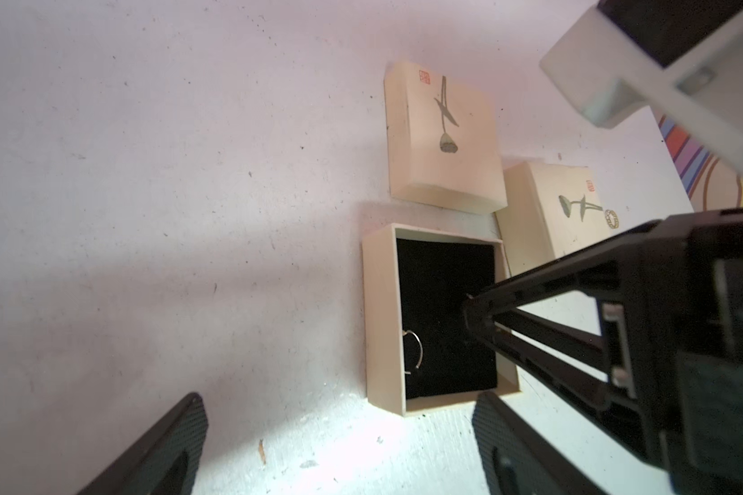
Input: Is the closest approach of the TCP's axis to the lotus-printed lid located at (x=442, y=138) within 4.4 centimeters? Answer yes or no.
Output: no
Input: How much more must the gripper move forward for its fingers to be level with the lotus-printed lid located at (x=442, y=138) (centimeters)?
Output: 14.7
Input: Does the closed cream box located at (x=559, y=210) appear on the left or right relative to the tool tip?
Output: right
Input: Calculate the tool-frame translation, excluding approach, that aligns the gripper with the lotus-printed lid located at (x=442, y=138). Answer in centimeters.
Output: right 7.0, up 5.4
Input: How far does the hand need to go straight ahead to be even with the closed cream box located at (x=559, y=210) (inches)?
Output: 5.6
